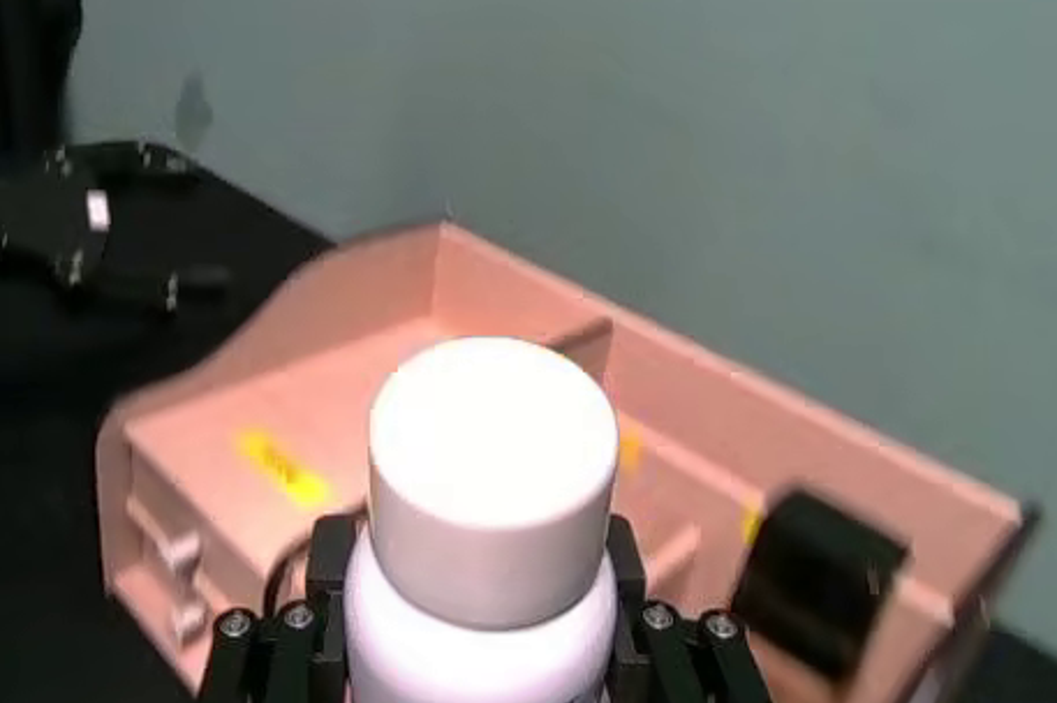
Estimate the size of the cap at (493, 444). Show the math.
Real size ≈ 4.0 cm
Edges: (489, 628), (496, 339)
Size in pixels = √((496 − 489)² + (628 − 339)²) = 289 px
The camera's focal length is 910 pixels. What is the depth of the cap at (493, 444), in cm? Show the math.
Depth = focal length × real size / size in pixels = 910 × 4.0 / 289 = 12.6 cm
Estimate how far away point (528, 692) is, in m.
0.122
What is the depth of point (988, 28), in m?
0.397
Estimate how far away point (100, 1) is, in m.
0.957
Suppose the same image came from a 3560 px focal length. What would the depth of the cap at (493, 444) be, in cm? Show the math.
Depth = focal length × real size / size in pixels = 3560 × 4.0 / 289 = 49.3 cm
